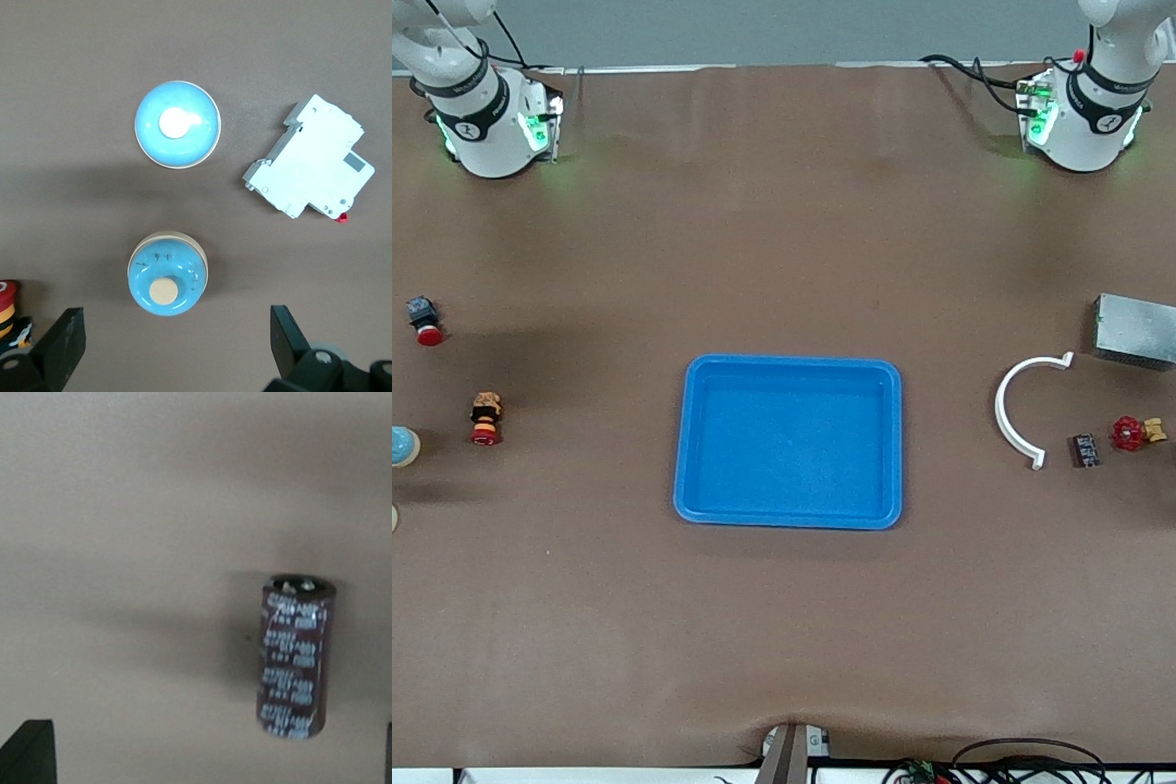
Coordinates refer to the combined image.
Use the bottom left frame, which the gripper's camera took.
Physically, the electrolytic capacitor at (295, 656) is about 66 millimetres in length.
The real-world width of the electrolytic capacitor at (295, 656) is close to 27 millimetres.
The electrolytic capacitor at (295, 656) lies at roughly 220 millimetres from the camera.
